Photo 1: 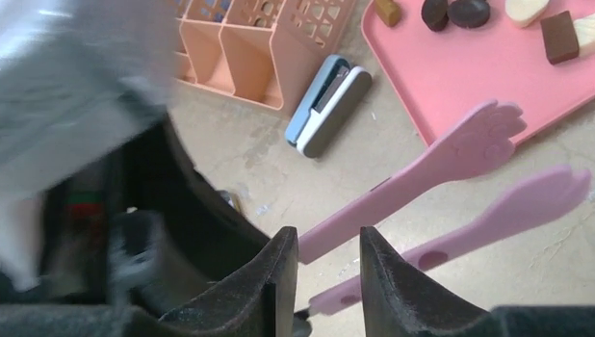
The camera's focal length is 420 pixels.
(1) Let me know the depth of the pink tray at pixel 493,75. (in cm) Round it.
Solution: 34
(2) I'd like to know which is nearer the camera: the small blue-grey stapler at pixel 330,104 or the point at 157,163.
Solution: point at 157,163
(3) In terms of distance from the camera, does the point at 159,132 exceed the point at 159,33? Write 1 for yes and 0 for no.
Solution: 1
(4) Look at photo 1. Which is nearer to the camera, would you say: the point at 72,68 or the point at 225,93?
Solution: point at 72,68
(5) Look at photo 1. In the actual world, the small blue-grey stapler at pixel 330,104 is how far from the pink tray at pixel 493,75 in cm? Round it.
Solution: 15
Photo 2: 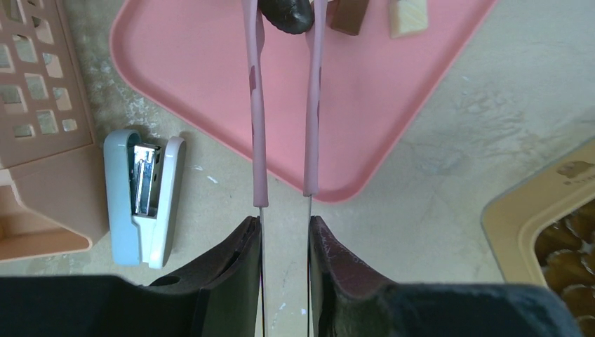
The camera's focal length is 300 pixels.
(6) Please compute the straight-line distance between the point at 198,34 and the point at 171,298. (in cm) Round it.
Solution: 22
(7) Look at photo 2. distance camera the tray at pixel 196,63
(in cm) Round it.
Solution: 22
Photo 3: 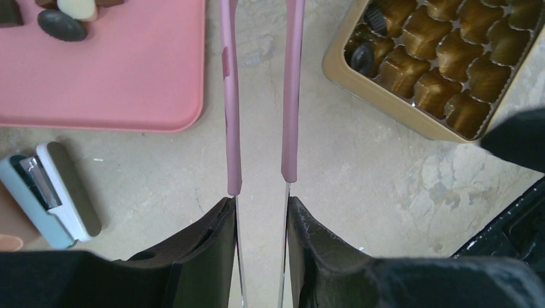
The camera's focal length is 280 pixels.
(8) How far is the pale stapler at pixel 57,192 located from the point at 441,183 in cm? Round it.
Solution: 43
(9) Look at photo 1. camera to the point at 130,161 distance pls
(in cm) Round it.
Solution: 15
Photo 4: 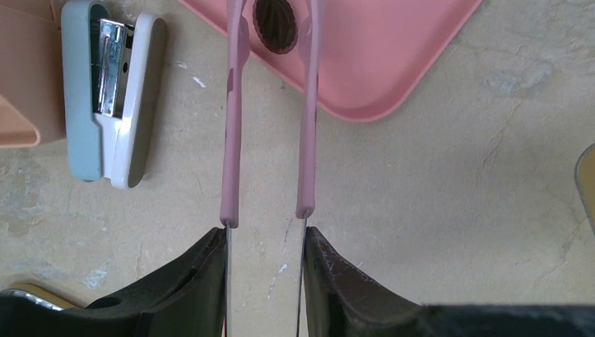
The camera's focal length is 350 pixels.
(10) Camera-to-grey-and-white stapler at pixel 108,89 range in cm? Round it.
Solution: 20
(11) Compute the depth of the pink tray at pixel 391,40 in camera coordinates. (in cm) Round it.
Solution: 22
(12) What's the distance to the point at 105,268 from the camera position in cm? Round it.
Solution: 25
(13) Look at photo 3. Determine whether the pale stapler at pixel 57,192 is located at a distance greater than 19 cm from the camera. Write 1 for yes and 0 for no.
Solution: 1
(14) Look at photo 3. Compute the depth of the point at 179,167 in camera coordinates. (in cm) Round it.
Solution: 30
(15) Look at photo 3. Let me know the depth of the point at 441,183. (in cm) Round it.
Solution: 35
